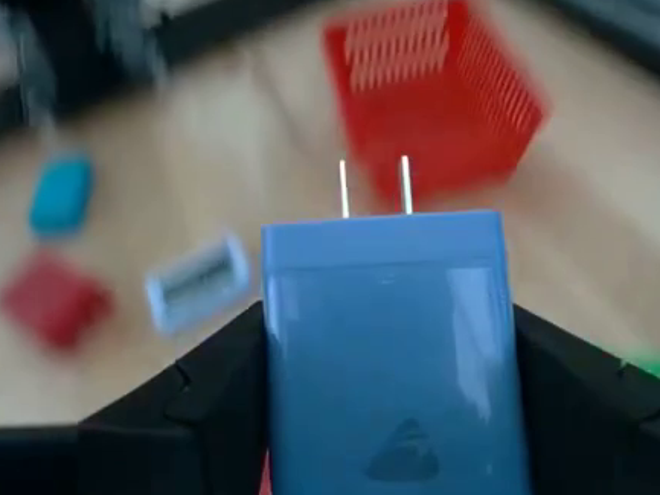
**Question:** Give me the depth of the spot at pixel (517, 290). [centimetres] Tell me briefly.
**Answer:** Maybe 27.5 centimeters.

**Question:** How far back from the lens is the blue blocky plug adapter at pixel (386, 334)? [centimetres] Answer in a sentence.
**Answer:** The camera is 8.3 centimeters from the blue blocky plug adapter at pixel (386, 334).

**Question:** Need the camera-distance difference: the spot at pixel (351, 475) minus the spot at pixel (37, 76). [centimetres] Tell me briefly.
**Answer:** Roughly -36.0 centimeters.

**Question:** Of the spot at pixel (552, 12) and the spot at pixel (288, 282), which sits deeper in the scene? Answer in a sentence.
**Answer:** The spot at pixel (552, 12) is deeper.

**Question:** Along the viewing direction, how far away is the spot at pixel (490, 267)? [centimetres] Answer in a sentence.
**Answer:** It's 8.4 centimeters away.

